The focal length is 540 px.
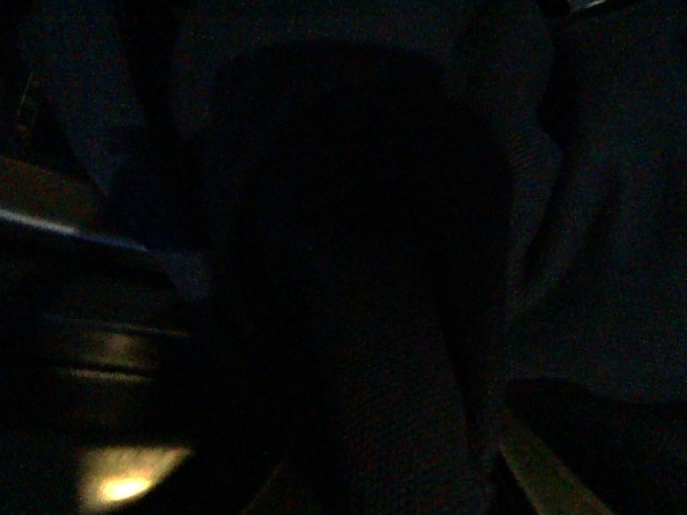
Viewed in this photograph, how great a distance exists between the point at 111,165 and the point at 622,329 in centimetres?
10.2

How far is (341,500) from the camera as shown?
61mm

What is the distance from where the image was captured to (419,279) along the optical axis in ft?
0.241

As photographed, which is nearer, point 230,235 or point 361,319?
point 361,319

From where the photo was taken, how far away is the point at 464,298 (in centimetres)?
7.1

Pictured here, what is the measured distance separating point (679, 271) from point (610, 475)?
0.117 feet

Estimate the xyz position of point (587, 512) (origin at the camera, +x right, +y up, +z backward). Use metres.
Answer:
(0.029, -0.030, -0.063)

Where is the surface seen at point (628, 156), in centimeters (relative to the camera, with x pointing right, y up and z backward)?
(5.0, 1.8, -9.5)

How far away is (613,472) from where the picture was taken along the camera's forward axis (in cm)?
8.0

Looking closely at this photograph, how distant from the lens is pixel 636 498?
0.256 feet

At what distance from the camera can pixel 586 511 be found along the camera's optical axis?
63 mm

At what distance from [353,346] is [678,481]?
0.054m

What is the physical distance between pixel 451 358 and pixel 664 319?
0.142ft

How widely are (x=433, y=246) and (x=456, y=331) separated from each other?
0.013 metres

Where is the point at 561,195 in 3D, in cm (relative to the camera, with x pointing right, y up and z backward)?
(3.7, 1.0, -9.1)

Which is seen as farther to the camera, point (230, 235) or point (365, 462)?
point (230, 235)

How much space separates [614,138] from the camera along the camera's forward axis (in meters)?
0.096

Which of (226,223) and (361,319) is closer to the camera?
(361,319)

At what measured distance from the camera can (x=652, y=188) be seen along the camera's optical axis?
0.308 feet

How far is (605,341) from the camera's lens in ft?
0.289

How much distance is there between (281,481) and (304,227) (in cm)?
3.5
